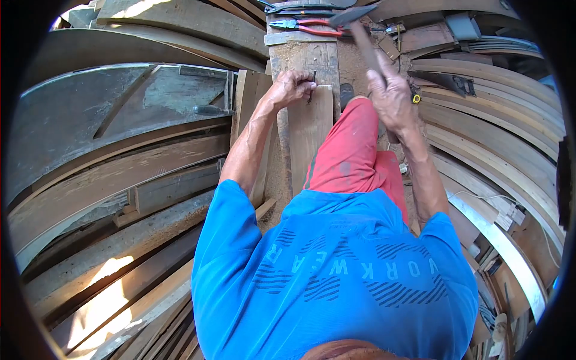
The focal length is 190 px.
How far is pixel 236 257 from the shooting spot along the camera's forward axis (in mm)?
235

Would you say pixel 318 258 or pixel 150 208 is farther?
pixel 150 208

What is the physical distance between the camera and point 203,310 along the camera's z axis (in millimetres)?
161

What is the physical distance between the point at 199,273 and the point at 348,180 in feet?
1.248

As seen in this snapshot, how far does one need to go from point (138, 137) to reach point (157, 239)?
1.181 ft

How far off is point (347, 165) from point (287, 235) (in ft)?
0.798

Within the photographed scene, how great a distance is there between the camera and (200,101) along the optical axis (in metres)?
0.535

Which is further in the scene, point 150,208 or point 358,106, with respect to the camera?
point 150,208

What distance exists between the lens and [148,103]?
351mm

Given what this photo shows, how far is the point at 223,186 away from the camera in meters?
0.351

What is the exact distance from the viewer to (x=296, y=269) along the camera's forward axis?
0.780ft

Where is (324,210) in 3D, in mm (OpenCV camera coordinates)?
(90, 67, 448)

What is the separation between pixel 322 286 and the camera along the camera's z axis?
20.7cm

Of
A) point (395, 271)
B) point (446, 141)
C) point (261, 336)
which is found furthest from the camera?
point (446, 141)

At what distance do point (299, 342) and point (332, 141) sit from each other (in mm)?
441

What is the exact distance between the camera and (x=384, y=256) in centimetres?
24.3

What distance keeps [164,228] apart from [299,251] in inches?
21.30

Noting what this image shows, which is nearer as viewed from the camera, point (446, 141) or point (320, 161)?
point (320, 161)

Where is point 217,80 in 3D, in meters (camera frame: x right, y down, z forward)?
(-0.248, -0.361, 0.542)

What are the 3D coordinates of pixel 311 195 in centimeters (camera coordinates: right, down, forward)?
(5.7, 3.0, 45.8)

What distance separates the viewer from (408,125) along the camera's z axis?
9.83 inches

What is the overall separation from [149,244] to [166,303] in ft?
0.933

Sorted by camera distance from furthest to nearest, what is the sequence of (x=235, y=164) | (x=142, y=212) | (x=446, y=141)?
(x=446, y=141) → (x=142, y=212) → (x=235, y=164)
